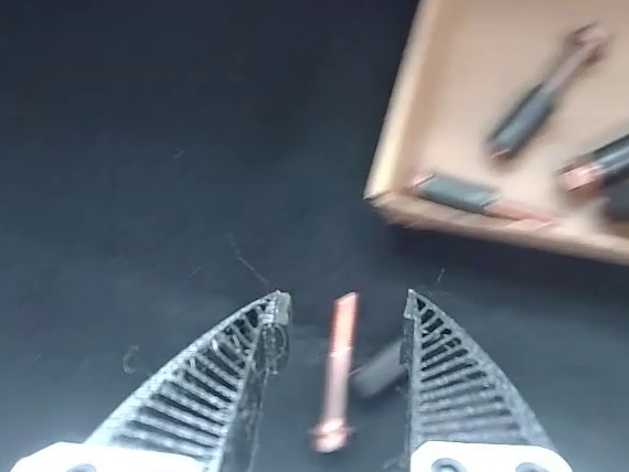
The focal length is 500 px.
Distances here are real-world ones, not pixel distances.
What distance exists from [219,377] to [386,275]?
167 millimetres

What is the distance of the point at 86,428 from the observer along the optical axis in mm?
309

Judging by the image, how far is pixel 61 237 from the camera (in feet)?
1.167

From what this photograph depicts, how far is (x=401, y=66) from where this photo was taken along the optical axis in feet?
0.949

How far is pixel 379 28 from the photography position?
302 millimetres

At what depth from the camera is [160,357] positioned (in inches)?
11.82

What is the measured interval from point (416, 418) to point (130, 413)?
0.051 m

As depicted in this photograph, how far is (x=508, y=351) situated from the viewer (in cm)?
23.0

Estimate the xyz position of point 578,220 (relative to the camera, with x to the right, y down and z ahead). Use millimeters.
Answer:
(123, -7, 230)

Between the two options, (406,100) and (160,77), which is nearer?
(406,100)

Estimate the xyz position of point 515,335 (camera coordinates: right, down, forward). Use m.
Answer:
(0.094, 0.047, 0.230)

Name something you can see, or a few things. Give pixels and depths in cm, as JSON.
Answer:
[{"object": "sleeve", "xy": [381, 369], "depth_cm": 24.9}, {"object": "bolt", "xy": [337, 373], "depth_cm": 25.5}]

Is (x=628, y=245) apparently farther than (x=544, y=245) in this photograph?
No

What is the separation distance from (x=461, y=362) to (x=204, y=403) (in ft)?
0.173

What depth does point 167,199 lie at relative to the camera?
32.9 centimetres

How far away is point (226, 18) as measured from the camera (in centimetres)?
35.0

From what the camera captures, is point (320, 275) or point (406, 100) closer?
point (406, 100)

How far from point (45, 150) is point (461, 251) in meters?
0.318
